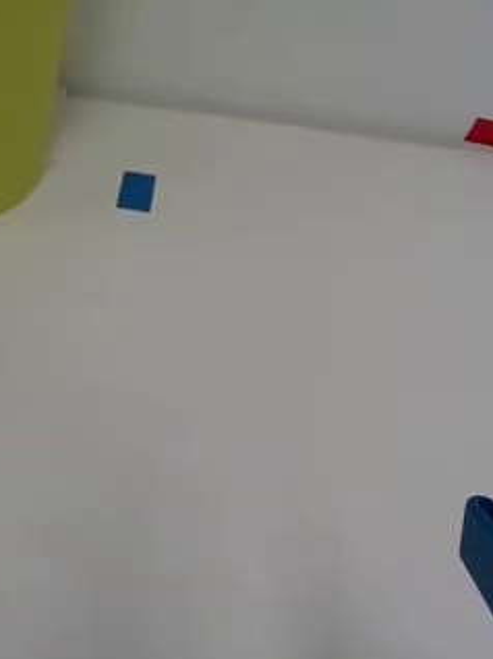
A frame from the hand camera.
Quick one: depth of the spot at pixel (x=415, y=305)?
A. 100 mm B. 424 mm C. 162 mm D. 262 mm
B
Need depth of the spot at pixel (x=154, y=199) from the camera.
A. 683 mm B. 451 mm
B
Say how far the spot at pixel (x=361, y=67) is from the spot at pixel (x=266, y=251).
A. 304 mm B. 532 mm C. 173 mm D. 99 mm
C
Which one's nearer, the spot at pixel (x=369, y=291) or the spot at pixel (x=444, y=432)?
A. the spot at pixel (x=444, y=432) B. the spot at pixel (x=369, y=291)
A
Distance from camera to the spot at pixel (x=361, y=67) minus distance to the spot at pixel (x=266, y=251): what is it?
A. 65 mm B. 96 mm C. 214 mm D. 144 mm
B
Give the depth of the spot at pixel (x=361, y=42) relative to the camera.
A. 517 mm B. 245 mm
A
